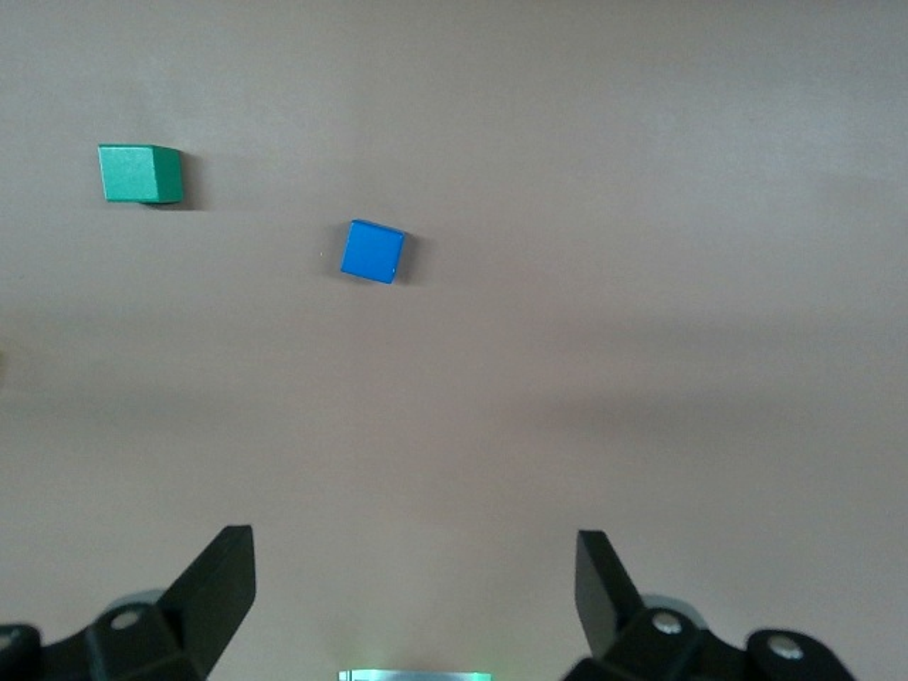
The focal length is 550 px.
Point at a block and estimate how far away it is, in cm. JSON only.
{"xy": [139, 173], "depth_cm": 48.3}
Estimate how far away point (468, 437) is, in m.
0.600
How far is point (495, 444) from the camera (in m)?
0.603
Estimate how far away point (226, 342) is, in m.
0.568
